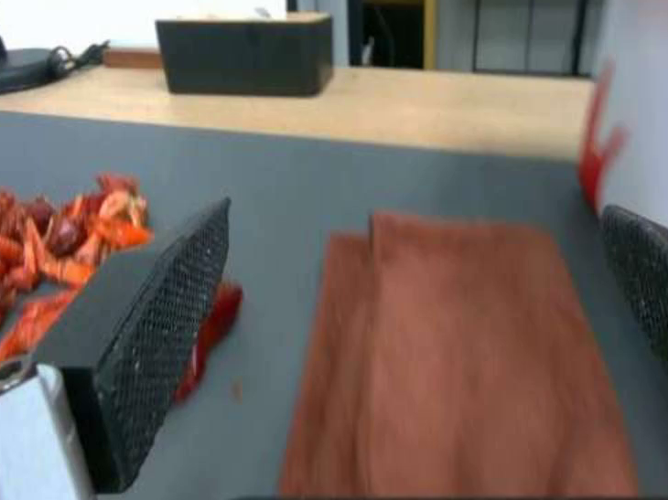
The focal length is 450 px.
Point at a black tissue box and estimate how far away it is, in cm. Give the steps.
Position in the image: (214, 57)
Edges: (161, 54), (331, 54)
Apparent size = 331 − 161 = 170 px
True size ≈ 23.6 cm
Distance from the camera = focal length × true size ÷ apparent size = 450 × 23.6 ÷ 170 = 62.5 cm
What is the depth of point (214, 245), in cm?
11.0
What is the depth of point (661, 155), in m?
0.236
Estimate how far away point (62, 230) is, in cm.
30.9
